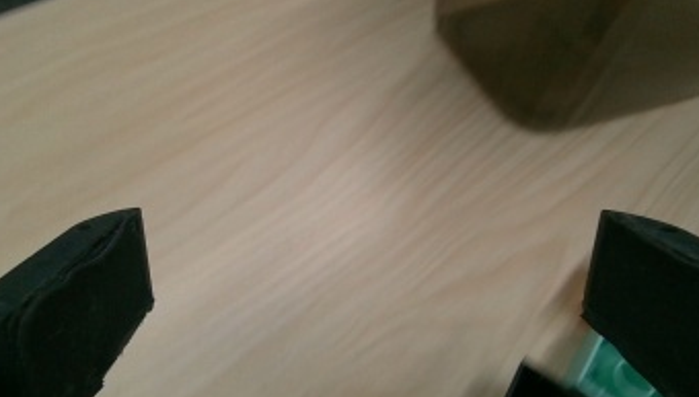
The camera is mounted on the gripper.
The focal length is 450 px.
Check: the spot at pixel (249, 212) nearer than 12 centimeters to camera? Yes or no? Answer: no
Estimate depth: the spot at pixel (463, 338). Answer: 18 centimeters
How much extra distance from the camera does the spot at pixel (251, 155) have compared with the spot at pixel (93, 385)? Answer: 17 centimeters
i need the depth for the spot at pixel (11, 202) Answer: 21 centimeters
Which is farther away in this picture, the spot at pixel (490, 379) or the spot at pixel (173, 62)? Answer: the spot at pixel (173, 62)
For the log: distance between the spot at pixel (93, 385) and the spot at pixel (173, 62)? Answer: 25 centimeters
